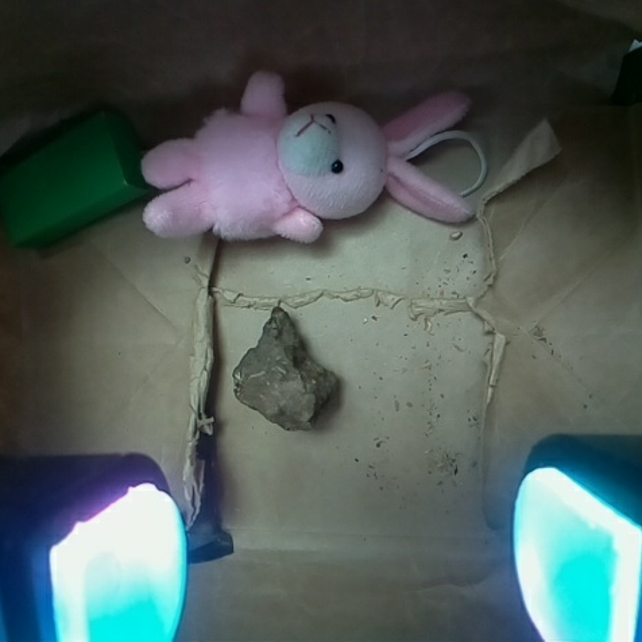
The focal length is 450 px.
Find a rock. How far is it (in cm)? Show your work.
Pixel: (281, 382)
Endpoints: (252, 349), (328, 399)
Apparent span = √((328 - 252)² + (399 - 349)²) = 91 px
Real span ≈ 3.1 cm
Depth = focal length · real span / apparent span = 450 · 3.1 / 91 = 15.3 cm
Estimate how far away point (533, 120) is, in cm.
15.4
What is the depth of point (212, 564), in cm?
17.6
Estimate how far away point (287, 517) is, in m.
0.178
